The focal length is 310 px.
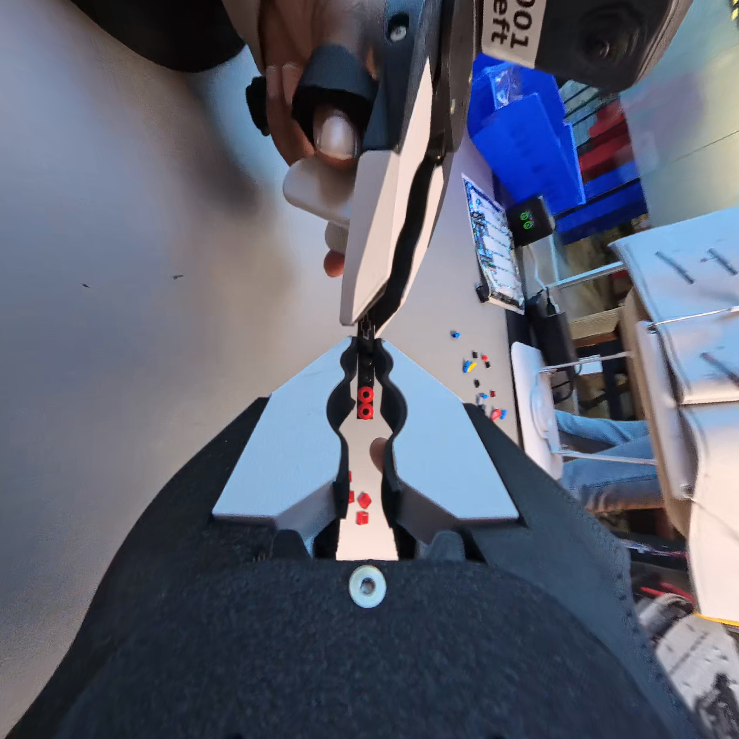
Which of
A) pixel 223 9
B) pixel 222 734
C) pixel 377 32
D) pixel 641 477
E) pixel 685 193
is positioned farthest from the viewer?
pixel 685 193

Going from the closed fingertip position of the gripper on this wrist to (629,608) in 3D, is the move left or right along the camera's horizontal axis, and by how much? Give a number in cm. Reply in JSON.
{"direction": "right", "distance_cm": 4.3}

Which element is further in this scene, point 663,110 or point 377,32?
point 663,110

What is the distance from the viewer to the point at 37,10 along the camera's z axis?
0.142 m

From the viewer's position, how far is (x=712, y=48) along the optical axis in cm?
327.8

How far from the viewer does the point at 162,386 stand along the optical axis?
0.152 m

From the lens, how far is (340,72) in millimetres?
124

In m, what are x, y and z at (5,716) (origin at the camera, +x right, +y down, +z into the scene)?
(-0.122, 0.116, 0.104)

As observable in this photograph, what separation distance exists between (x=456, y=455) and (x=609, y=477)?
4.941 ft

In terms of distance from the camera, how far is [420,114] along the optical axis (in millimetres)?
122

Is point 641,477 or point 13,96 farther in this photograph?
point 641,477

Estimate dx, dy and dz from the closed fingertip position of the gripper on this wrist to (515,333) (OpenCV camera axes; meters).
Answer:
(0.239, -0.044, 0.356)

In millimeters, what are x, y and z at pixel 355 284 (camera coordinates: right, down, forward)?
(-6, -34, 125)

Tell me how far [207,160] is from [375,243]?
14.3cm

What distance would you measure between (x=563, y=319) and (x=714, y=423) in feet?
0.897

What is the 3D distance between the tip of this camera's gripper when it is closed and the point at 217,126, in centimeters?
17.4

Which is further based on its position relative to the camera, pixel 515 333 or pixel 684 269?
pixel 515 333

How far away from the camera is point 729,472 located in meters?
0.332

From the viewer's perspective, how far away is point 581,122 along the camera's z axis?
4.259 metres

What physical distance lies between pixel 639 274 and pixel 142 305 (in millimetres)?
529

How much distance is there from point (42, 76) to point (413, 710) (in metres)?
0.253

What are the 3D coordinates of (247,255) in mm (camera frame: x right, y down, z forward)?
(-77, -72, 196)

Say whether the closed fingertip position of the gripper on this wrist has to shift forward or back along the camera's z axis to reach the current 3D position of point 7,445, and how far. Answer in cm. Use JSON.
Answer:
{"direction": "back", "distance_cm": 3.8}

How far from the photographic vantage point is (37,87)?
13.8 centimetres

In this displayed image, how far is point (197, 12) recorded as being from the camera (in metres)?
0.180

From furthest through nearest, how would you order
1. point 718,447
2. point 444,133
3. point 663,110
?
point 663,110 > point 718,447 > point 444,133

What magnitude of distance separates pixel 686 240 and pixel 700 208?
432.1 centimetres
